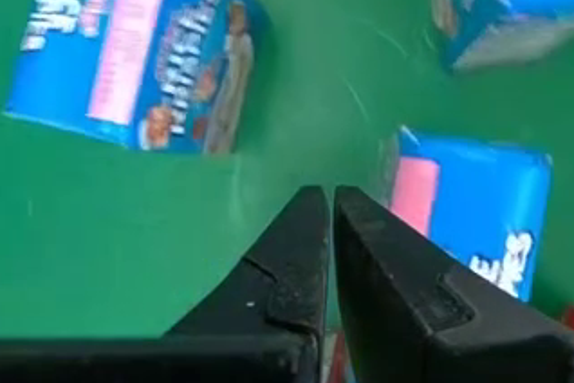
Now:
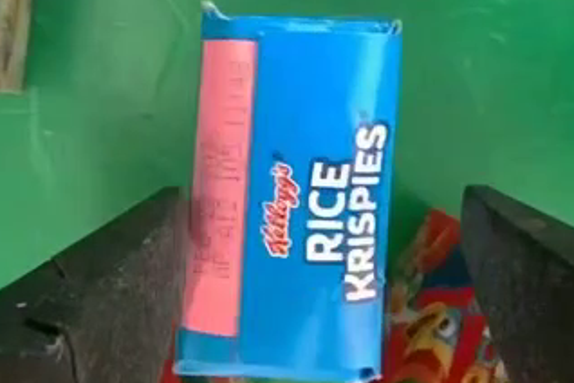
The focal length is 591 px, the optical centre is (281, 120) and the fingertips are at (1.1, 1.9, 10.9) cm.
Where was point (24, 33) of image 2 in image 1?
[238, 110]
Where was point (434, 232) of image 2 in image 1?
[570, 323]
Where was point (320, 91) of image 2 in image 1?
[483, 205]
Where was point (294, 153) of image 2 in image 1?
[458, 247]
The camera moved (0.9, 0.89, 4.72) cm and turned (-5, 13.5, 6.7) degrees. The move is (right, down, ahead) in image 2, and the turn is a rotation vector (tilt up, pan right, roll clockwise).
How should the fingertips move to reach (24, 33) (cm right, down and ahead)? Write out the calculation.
Match in image 1: (238, 110)
Lens distortion: small
Corrected for the turn = (238, 110) rotated by (5, -13.5, -6.7) degrees = (88, 70)
Shift in x = 88 - 24 = 64 px
Pixels from centre = 88 - 281 = -193 px
Depth = (focal length × move right - pixels from centre × move ahead) / shift = (591 × 0.9 - (-193) × 4.72) / 64 = (531.9 - (-910.96)) / 64 = 1442.86 / 64 = 22.5 cm
Right of the camera = (x - centre x) × depth / focal length = (24 - 281) × 22.5 / 591 = -9.8 cm
Down from the camera = (y - centre y) × depth / focal length = (33 - 120) × 22.5 / 591 = -3.3 cm
From the fingertips = (right, down, depth) - fingertips = (-9.8, -3.3, 22.5) - (1.1, 1.9, 10.9) = (-10.9, -5.2, 11.6) cm
Would closing now pinch that exact spot? no
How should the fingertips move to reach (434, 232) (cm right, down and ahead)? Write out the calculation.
Match in image 1: (570, 323)
Lens distortion: small, but the shift is too small to rely on once the turn is undone
Depth ≈ 21.9 cm
Right of the camera = (x - centre x) × depth / focal length = (434 - 281) × 21.9 / 591 = 5.7 cm
Down from the camera = (y - centre y) × depth / focal length = (232 - 120) × 21.9 / 591 = 4.2 cm
From the fingertips = (right, down, depth) - fingertips = (5.7, 4.2, 21.9) - (1.1, 1.9, 10.9) = (4.6, 2.3, 11.0) cm
Would closing now pinch that exact spot? no
